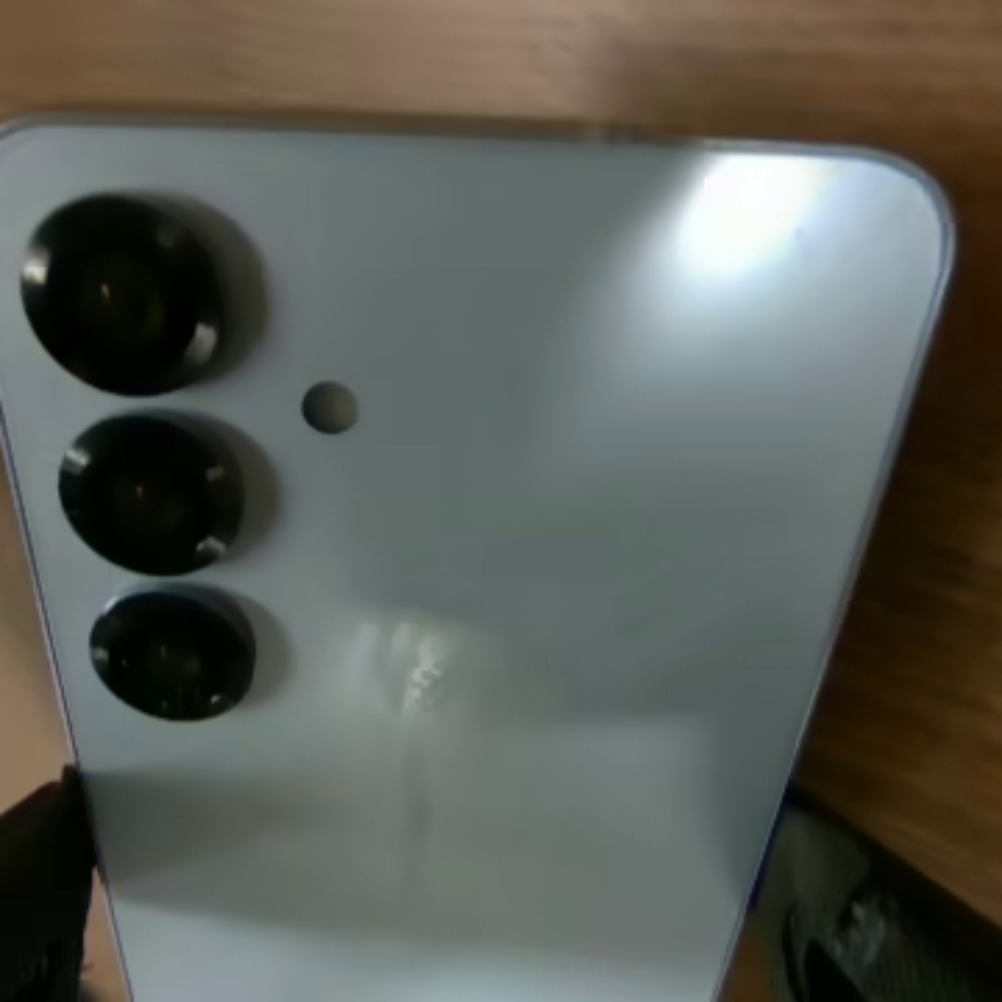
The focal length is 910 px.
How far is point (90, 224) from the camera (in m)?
0.062
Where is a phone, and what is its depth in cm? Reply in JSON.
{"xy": [494, 502], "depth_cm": 7.1}
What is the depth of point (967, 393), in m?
0.080
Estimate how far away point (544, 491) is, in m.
0.070
